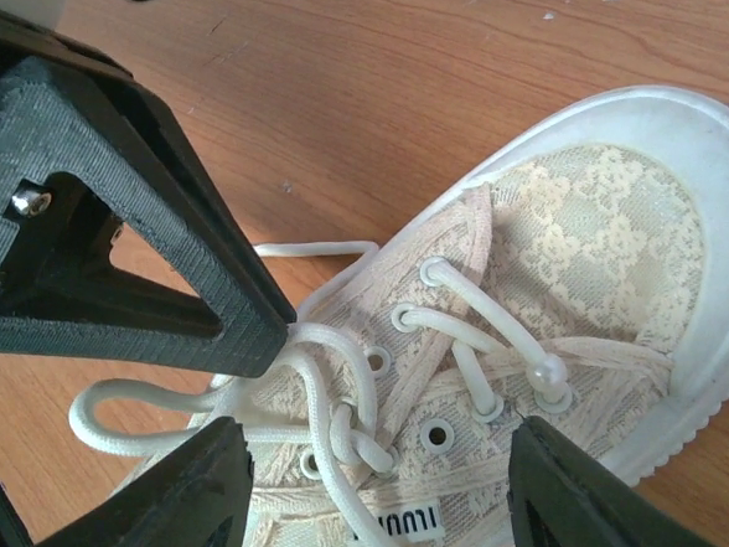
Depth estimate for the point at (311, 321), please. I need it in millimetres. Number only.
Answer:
142
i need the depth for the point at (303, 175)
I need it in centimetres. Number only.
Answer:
22.9
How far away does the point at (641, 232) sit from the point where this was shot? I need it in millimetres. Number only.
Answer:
125
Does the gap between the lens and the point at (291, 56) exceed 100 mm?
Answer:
yes
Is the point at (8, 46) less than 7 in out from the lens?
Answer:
yes
